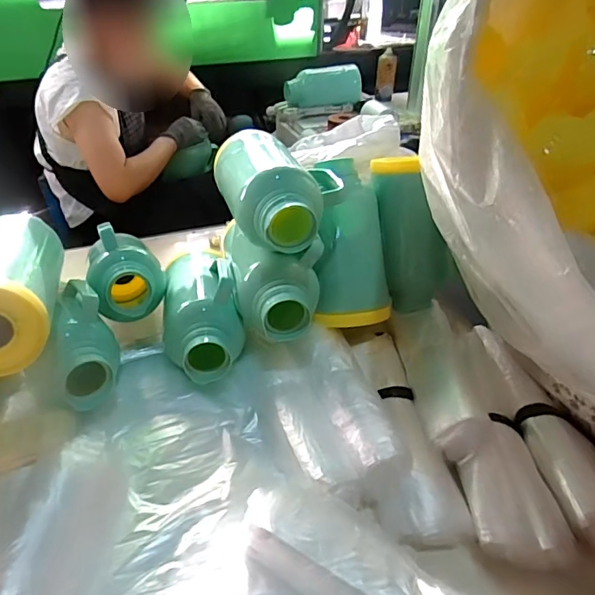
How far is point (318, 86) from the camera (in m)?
1.534
